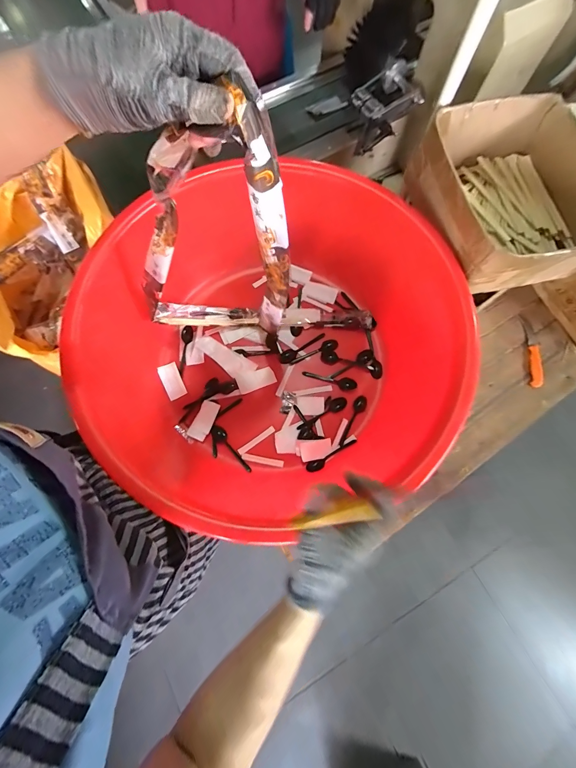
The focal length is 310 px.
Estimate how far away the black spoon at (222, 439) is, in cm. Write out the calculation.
Opposite edges: (216, 424), (248, 472)
Physical size across the line of sight ≈ 12.5 cm
Apparent size = √((248 − 216)² + (472 − 424)²) = 58 px
Distance from the camera = focal length × physical size / apparent size = 310 × 12.5 / 58 = 66.8 cm
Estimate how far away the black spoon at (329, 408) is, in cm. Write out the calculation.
Opposite edges: (298, 428), (344, 398)
Physical size across the line of sight ≈ 12.3 cm
Apparent size = √((344 − 298)² + (428 − 398)²) = 55 px
Distance from the camera = focal length × physical size / apparent size = 310 × 12.3 / 55 = 69.3 cm
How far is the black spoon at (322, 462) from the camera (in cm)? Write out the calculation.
Opposite edges: (306, 470), (356, 442)
Physical size across the line of sight ≈ 12.2 cm
Apparent size = √((356 − 306)² + (470 − 442)²) = 57 px
Distance from the camera = focal length × physical size / apparent size = 310 × 12.2 / 57 = 66.4 cm
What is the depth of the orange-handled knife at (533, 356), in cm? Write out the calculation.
Opposite edges: (527, 320), (536, 389)
Physical size across the line of sight ≈ 16.7 cm
Apparent size = √((536 − 527)² + (389 − 320)²) = 70 px
Distance from the camera = focal length × physical size / apparent size = 310 × 16.7 / 70 = 74.0 cm
